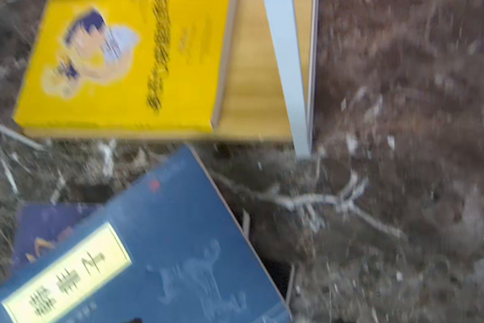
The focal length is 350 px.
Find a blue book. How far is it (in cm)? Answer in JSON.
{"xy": [156, 259], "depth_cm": 24.6}
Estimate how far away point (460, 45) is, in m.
0.298
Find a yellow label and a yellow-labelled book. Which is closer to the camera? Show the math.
Yellow label: at (98, 259), depth ≈ 25.1 cm
Yellow-labelled book: at (129, 57), depth ≈ 32.3 cm
Compare the depths: 25.1 < 32.3
Answer: yellow label
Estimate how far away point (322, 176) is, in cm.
29.2
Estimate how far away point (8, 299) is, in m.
0.253
